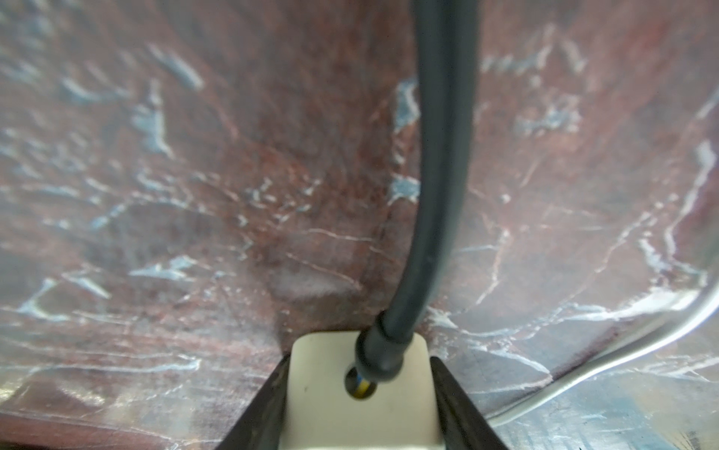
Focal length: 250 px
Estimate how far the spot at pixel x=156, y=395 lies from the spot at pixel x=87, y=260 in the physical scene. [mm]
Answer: 82 millimetres.
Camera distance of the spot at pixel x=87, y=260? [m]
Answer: 0.058 metres.
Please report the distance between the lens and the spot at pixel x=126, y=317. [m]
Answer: 0.073 metres.
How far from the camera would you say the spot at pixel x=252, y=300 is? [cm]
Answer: 7.1 centimetres.
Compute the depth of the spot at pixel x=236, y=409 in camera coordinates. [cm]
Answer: 12.4 centimetres.
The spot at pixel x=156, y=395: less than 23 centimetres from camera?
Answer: Yes.
